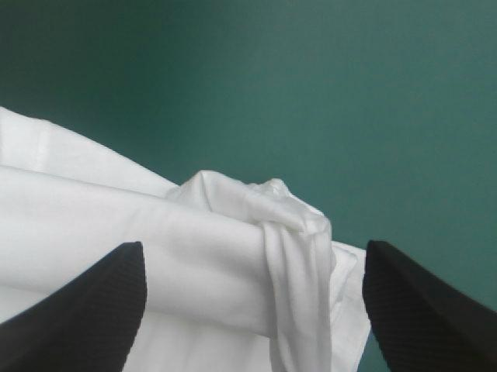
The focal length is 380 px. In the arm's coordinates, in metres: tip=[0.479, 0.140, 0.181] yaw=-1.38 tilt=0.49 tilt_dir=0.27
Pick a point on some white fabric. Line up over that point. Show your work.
White fabric: pixel (247, 271)
Spot straight below the gripper: (254, 250)
Offset right in the picture ≈ -0.003 m
Offset up in the picture ≈ -0.011 m
Picture right, in the arm's axes = (cos(yaw), sin(yaw)) = (cos(-1.38), sin(-1.38)) = (0.190, -0.982)
Picture up, in the arm's axes = (-sin(yaw), cos(yaw)) = (0.982, 0.190)
Move = offset right × picture right + offset up × picture up = -0.003 × (0.190, -0.982) + (-0.011) × (0.982, 0.190) = (-0.011, 0.001) m
Goal = tip + move = (0.479, 0.140) + (-0.011, 0.001) = (0.468, 0.141) m
Length of the move = √((-0.011)² + 0.001²) = 0.011 m
Already lined up (within 0.02 m)? 0.011 < 0.02, so yes
